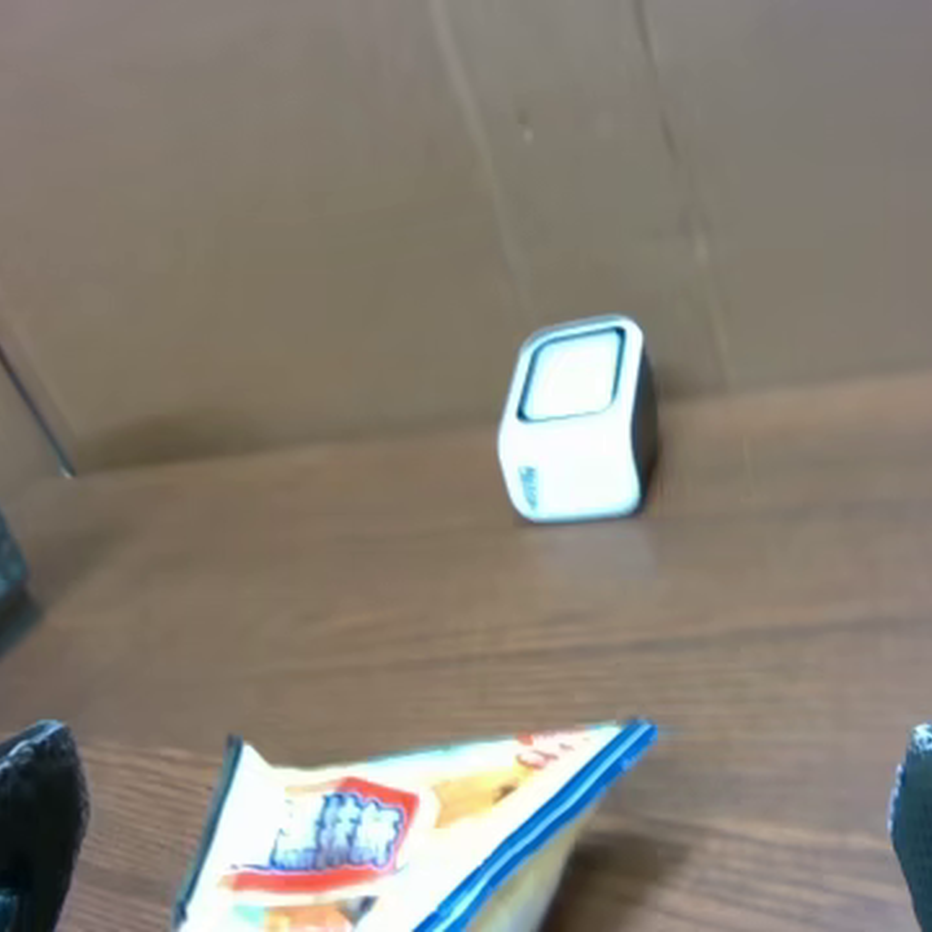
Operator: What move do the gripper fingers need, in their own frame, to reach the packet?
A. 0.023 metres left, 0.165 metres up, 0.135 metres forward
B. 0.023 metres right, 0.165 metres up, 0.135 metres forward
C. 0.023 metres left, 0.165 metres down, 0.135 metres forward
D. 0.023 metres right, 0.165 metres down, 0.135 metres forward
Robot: C.
